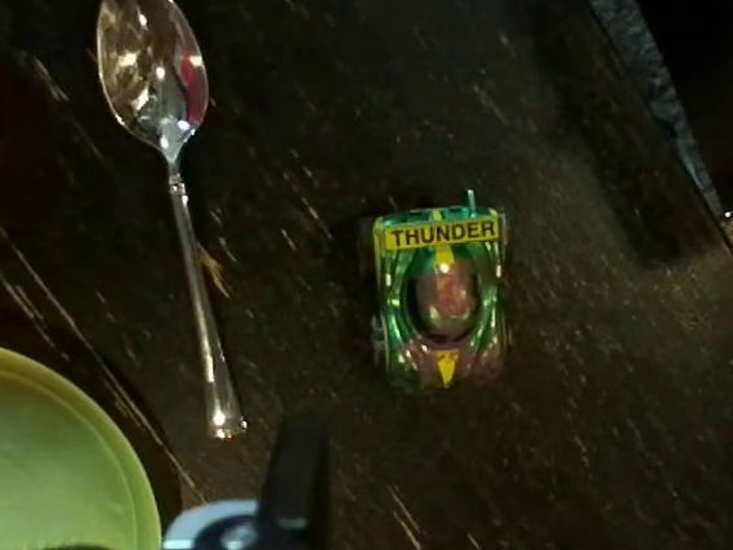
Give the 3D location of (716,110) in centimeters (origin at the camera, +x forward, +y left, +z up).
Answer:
(71.0, -26.5, 12.4)

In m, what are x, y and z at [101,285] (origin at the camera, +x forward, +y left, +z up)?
(0.416, 0.115, -0.005)

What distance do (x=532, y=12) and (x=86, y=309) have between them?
234 millimetres

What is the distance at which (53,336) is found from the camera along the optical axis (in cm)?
41.7

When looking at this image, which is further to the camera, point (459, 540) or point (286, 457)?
point (459, 540)

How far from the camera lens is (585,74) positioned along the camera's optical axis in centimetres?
42.1

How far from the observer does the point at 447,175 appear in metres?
0.420

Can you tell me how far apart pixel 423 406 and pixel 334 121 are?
13.3 centimetres

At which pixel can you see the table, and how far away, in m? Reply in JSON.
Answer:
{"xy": [635, 385], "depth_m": 0.432}

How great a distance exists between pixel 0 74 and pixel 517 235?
0.230 meters

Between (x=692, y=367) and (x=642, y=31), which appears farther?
(x=642, y=31)

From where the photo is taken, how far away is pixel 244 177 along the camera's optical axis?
415 millimetres

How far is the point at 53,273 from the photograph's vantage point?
415mm

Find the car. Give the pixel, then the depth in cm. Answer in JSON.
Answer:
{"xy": [441, 299], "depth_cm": 37.8}

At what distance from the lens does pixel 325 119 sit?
41.5cm

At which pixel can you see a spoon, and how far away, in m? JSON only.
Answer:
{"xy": [193, 256], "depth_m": 0.413}

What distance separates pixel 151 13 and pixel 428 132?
0.124 m

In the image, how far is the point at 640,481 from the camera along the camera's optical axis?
17.14 inches

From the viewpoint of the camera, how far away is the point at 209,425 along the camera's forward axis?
1.385ft

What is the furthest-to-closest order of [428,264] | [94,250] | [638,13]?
[638,13], [94,250], [428,264]
